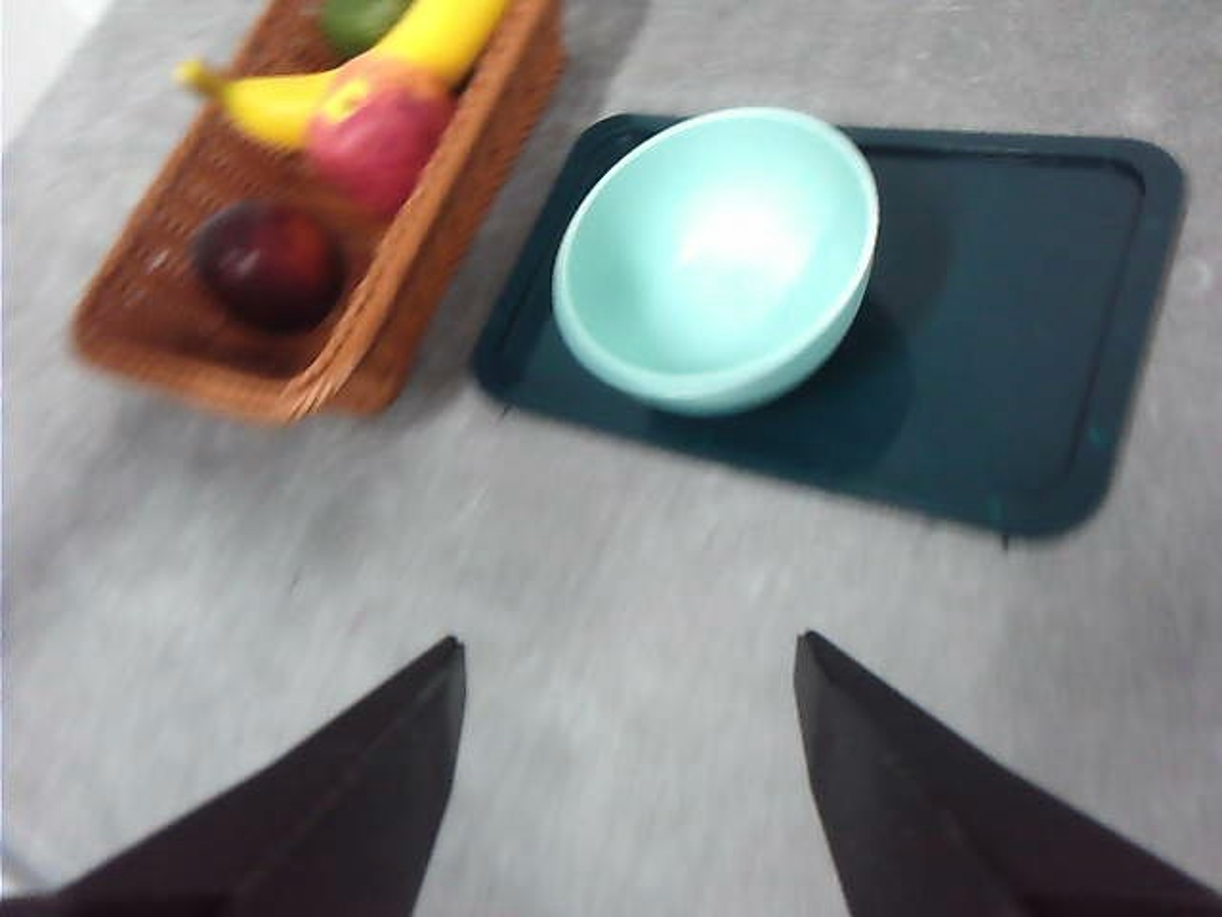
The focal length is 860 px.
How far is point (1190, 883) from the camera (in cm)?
6.7
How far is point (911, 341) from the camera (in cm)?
33.6
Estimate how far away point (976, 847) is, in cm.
7.2
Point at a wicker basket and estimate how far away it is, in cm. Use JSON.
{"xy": [394, 285], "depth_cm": 37.6}
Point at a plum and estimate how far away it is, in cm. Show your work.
Pixel: (273, 266)
Edge pixels: (224, 309), (315, 218)
Span in pixels = √((315 − 224)² + (309 − 218)²) = 129 px
Real span ≈ 6.4 cm
Depth = focal length × real span / span in pixels = 860 × 6.4 / 129 = 42.7 cm
